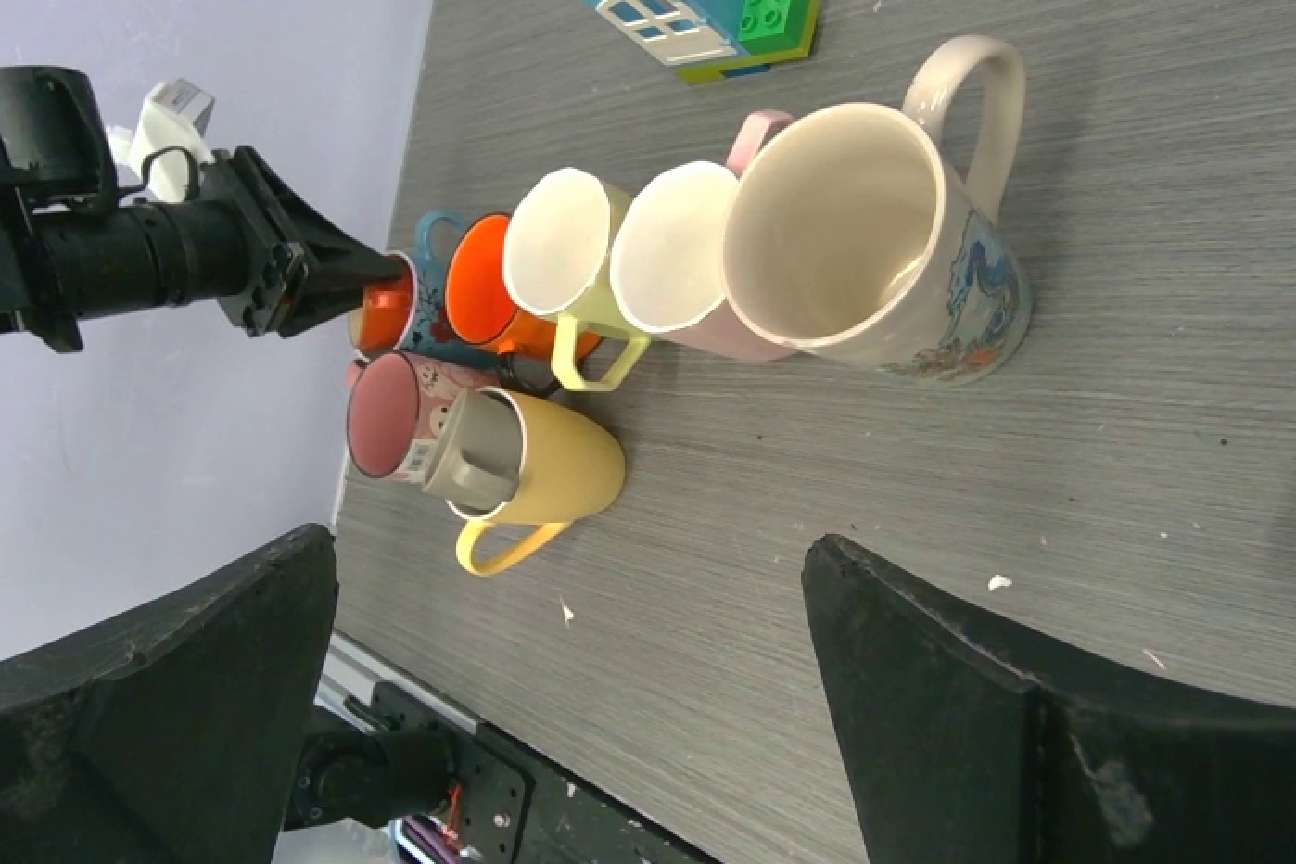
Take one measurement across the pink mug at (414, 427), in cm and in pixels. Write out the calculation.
Physical size ≈ 8.1 cm
Edge pixels: (406, 480), (425, 356)
Size in the image = √((425 - 406)² + (480 - 356)²) = 125 px
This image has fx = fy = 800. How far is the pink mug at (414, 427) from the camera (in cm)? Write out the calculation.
Depth = focal length · physical size / size in the image = 800 · 8.1 / 125 = 51.8 cm
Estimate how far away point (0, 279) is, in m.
0.369
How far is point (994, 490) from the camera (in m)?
0.374
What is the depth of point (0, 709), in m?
0.067
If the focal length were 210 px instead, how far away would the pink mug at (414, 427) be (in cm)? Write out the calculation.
Depth = focal length · physical size / size in the image = 210 · 8.1 / 125 = 13.6 cm
